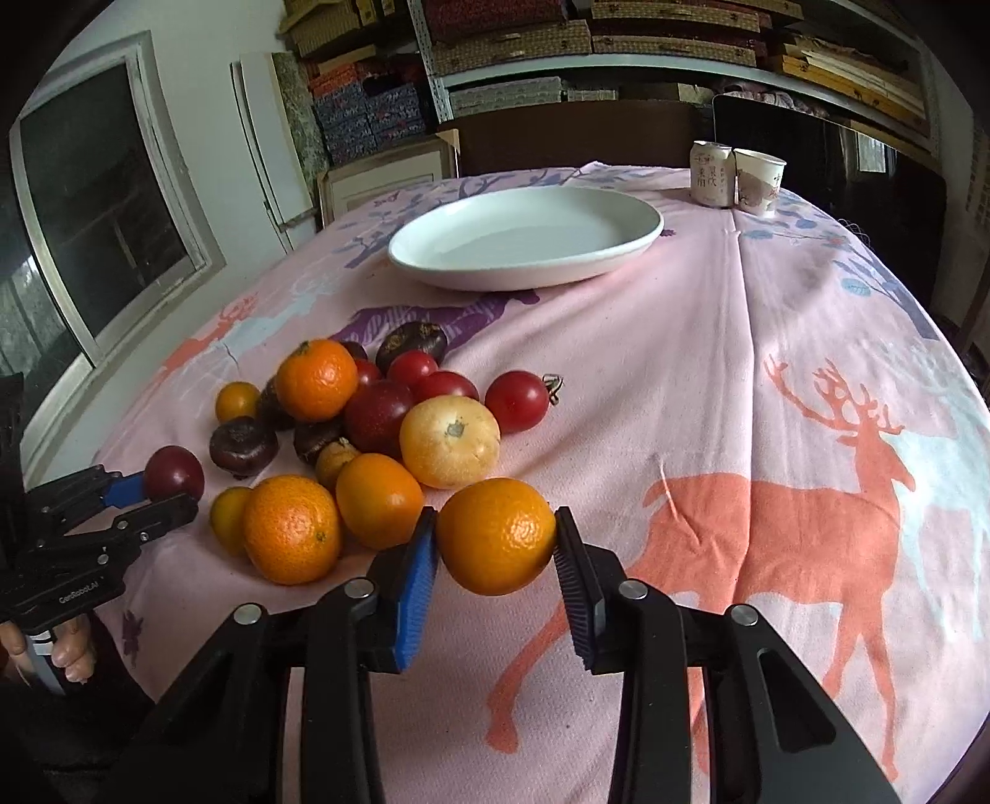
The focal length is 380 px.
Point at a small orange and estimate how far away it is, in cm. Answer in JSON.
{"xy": [496, 529], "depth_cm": 10.1}
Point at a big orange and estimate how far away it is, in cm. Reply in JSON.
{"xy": [294, 540], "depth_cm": 12.7}
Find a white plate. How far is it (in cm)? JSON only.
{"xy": [520, 238], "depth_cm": 35.7}
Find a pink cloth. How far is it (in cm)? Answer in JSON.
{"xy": [696, 456], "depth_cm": 15.4}
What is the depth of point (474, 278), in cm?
25.1
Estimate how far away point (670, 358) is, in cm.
20.3
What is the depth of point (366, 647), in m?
0.061
